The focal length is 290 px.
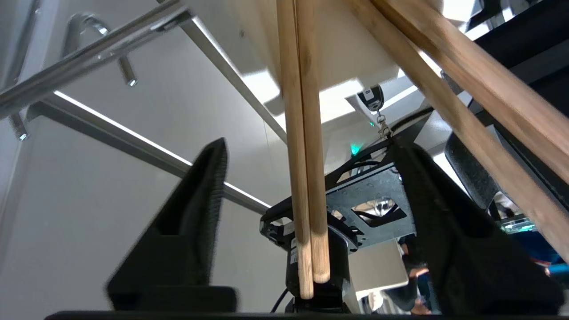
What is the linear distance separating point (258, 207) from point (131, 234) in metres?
0.34

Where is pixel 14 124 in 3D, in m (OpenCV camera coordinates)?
(-0.263, -0.040, 0.282)

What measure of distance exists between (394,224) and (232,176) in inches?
13.88

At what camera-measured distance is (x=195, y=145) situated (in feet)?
1.74

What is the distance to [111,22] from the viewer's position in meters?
0.47

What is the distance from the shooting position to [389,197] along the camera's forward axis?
1.110 ft

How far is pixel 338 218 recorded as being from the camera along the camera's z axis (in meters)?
0.37

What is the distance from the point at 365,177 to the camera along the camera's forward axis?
1.064 ft

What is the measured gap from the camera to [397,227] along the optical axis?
364mm

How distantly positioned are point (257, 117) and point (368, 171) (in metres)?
0.65

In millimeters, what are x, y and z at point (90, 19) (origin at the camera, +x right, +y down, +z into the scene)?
(-285, -215, 425)

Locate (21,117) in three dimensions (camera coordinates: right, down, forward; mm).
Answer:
(-264, -49, 291)

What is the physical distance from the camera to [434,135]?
0.29m

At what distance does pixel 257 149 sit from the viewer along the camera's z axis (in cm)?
78.7

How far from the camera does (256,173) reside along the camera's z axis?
2.375ft
